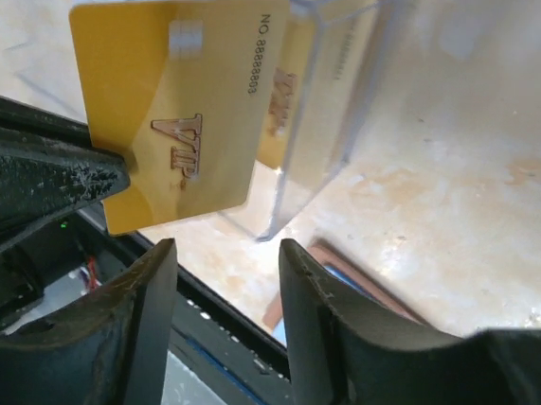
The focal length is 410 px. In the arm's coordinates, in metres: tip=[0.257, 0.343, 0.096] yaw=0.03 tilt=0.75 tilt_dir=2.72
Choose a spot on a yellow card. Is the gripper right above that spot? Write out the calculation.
Yellow card: at (178, 56)
Going straight down, the gripper lands at: (336, 163)
Error right in the image: about -0.005 m
Error up in the image: about 0.069 m
Image right, in the arm's axes = (cos(yaw), sin(yaw)) = (cos(0.03), sin(0.03)) = (1.000, 0.030)
Image up, in the arm's axes = (-sin(yaw), cos(yaw)) = (-0.030, 1.000)
Move = error right * image right + error up * image up = -0.005 * (1.000, 0.030) + 0.069 * (-0.030, 1.000) = (-0.007, 0.069) m
Target = tip + move = (0.257, 0.343) + (-0.007, 0.069) = (0.250, 0.412) m
Distance to move = sqrt((-0.007)^2 + 0.069^2) = 0.069 m
Lined up (within 0.02 m)? 0.069 >= 0.02, so no
